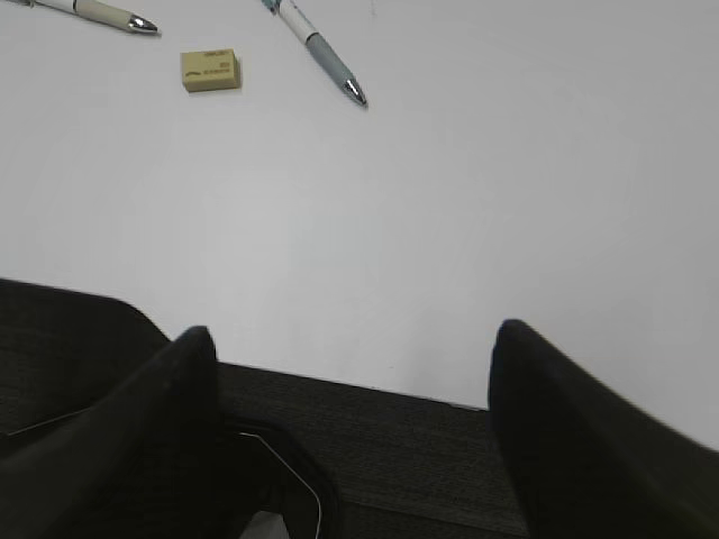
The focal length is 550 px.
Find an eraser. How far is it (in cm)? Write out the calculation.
Pixel: (210, 70)
Opposite edges: (182, 72), (238, 68)
Size in pixels = sqrt((238 - 182)^2 + (72 - 68)^2) = 56 px
True size: about 3.3 cm
Distance from the camera = focal length * true size / size in pixels = 550 * 3.3 / 56 = 32.4 cm
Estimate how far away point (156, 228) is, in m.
0.32
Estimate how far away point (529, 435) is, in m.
0.10
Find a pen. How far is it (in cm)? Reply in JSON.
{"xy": [335, 70], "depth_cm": 33.5}
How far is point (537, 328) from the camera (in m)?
0.30
